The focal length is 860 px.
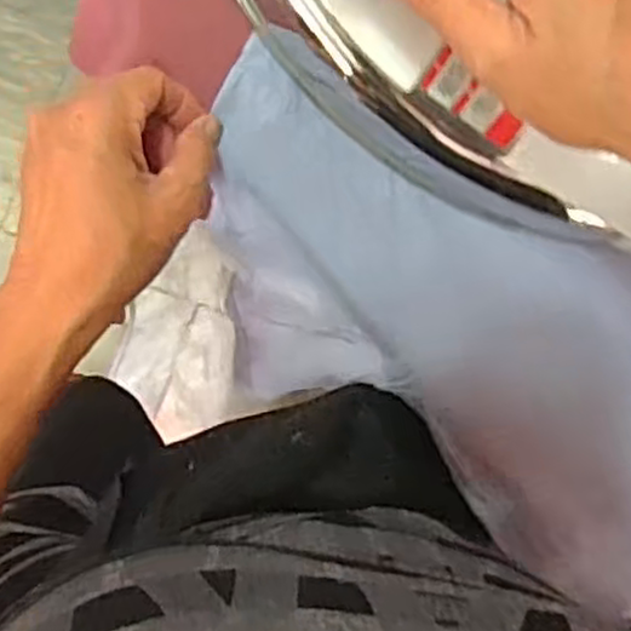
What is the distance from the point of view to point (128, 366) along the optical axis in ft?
3.966

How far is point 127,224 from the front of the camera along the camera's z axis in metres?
0.332

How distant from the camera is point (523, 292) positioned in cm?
42.8

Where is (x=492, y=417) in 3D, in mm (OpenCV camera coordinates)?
(80, 45, 435)

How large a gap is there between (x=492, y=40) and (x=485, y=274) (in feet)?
0.547

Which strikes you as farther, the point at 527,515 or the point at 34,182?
the point at 527,515

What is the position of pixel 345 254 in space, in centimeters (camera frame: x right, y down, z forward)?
(1.3, -3.0, 41.0)

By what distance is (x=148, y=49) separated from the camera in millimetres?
399

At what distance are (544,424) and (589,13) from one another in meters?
0.223

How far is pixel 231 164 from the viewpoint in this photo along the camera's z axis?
0.403m

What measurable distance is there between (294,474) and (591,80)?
0.820ft

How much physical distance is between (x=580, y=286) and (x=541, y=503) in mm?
103

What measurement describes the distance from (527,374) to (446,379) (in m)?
0.038

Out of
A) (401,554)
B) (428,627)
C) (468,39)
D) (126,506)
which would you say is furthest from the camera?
(126,506)

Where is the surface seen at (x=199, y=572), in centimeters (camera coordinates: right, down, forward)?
(-3.1, 6.5, 22.9)

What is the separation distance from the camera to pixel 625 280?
42.8 centimetres

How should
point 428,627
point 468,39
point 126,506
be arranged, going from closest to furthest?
point 428,627
point 468,39
point 126,506

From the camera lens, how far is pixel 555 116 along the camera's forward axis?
0.912 ft

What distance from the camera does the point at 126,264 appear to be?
332mm

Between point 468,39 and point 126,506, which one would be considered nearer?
point 468,39

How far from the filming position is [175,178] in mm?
351

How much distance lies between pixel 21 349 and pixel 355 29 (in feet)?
0.615

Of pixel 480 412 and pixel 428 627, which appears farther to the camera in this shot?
pixel 480 412
